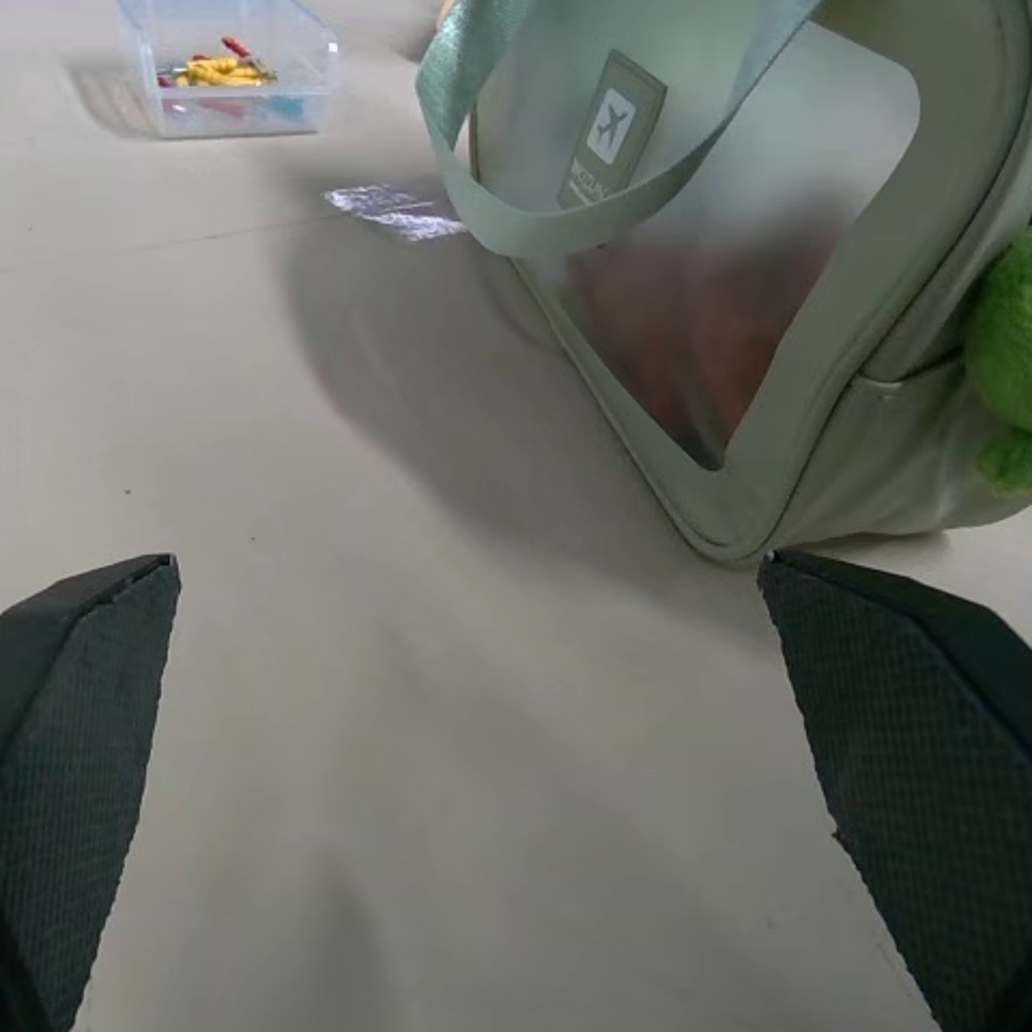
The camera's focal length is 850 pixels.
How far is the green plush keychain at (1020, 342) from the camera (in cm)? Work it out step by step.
True size ≈ 5.2 cm
Edge pixels: (1020, 235), (1020, 491)
Size in pixels = 491 − 235 = 256 px
Depth = focal length × true size / size in pixels = 850 × 5.2 / 256 = 17.3 cm
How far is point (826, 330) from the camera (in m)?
0.179
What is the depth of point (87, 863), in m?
0.073
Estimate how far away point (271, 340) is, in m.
0.291
